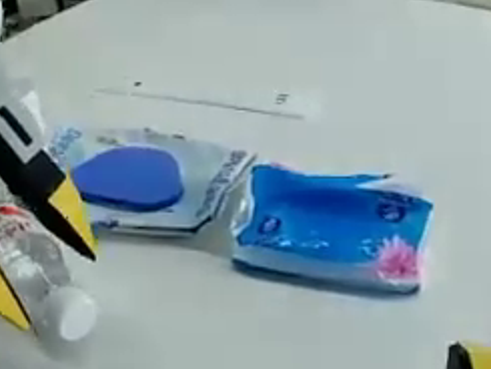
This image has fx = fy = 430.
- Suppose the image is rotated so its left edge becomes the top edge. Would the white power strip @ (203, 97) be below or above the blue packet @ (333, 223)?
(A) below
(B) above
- B
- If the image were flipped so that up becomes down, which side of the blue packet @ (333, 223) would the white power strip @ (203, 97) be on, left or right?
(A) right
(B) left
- B
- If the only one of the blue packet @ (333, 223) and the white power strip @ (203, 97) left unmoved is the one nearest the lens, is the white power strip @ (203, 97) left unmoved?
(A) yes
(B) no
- B
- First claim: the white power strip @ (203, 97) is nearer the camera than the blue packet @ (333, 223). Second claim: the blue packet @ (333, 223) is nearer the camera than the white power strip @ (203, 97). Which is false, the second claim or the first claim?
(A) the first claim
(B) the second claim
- A
